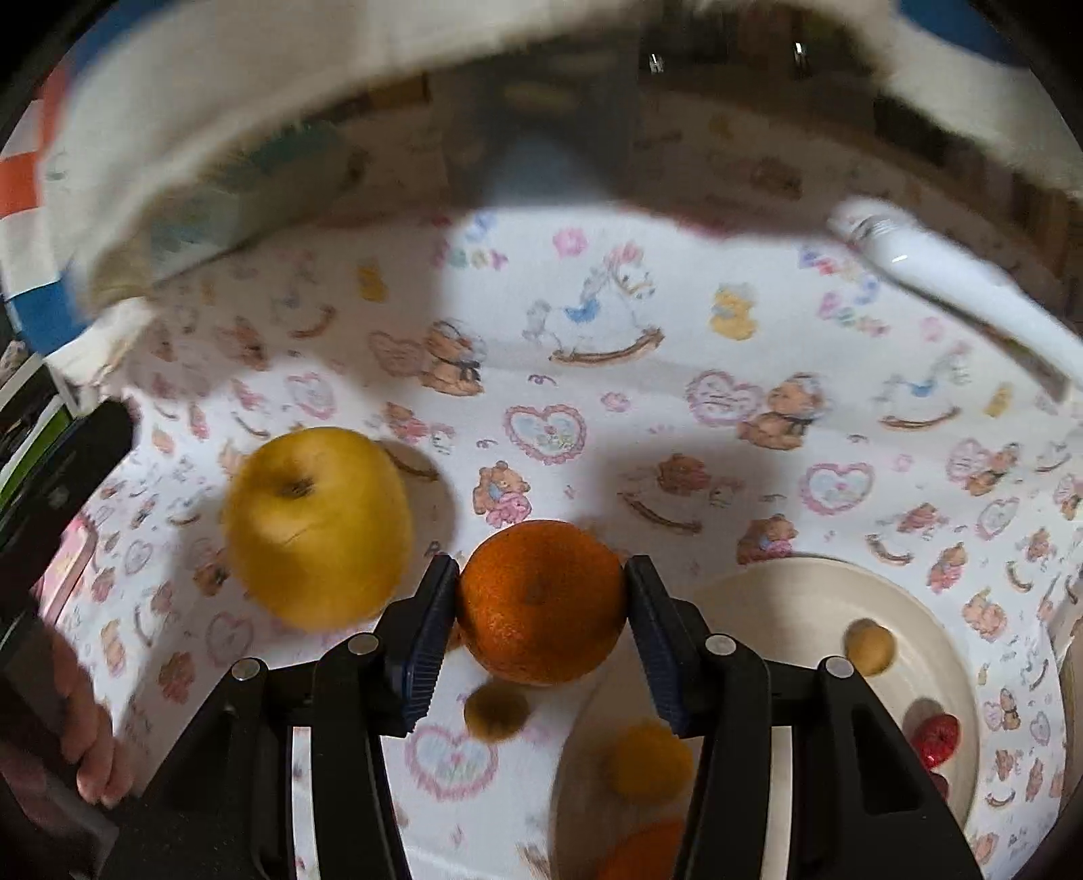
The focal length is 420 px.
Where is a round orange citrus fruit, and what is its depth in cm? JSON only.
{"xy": [541, 602], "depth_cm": 9.9}
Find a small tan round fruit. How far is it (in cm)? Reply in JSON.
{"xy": [870, 646], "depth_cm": 12.5}
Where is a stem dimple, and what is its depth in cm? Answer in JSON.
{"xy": [297, 487], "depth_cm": 14.1}
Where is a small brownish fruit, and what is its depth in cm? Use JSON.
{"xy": [494, 707], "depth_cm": 12.6}
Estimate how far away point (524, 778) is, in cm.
12.1
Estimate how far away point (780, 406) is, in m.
0.13
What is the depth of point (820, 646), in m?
0.14
